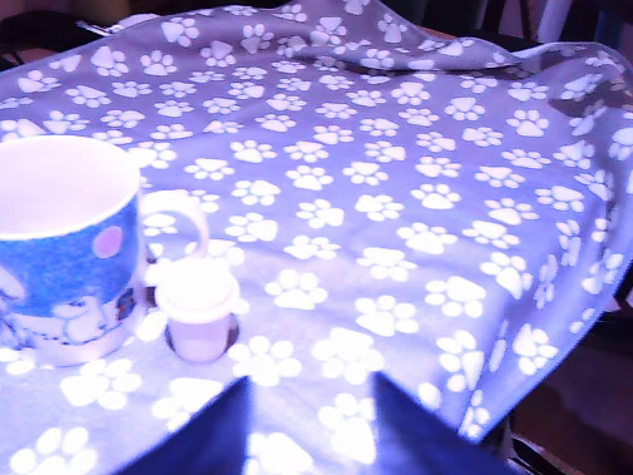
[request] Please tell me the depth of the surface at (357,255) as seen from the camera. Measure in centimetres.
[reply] 34.3 cm
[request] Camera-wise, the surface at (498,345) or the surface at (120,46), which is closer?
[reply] the surface at (498,345)
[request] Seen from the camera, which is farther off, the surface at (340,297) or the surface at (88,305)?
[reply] the surface at (340,297)
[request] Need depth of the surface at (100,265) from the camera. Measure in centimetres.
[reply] 23.3 cm
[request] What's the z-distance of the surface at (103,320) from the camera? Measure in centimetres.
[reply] 25.1 cm
